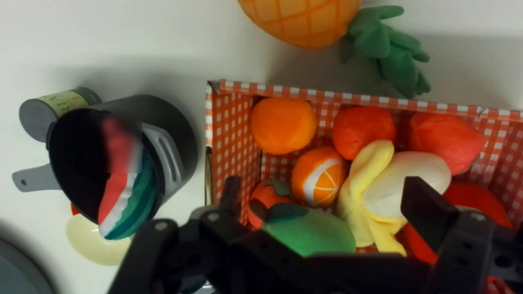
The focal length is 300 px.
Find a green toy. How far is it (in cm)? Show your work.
Location: (307, 229)
Opposite edges: (265, 222), (355, 243)
Span in the image = sqrt((355 - 265)^2 + (243 - 222)^2) = 92 px
Real span ≈ 7.3 cm
Depth = focal length * real span / span in the image = 300 * 7.3 / 92 = 23.8 cm
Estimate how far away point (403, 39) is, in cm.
20.9
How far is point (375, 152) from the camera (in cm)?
21.4
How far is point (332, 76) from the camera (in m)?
0.27
